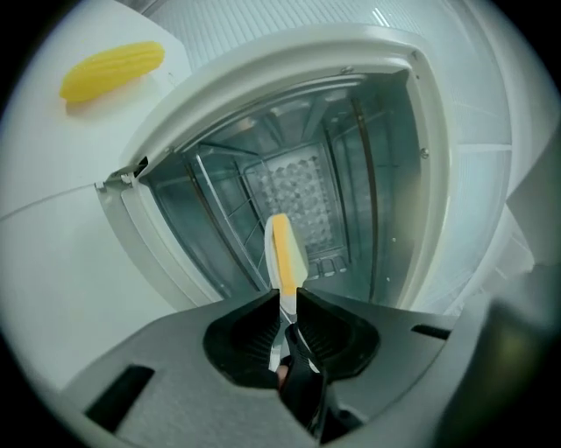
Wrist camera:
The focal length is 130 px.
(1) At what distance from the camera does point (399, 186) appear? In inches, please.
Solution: 3.6 inches
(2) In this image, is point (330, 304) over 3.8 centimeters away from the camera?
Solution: yes
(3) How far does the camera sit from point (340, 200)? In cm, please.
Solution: 29.1 centimeters
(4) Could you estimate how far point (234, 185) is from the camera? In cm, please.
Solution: 22.8 centimeters
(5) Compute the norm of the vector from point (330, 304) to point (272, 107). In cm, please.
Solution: 13.3 centimeters
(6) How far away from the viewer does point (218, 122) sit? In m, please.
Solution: 0.067 meters
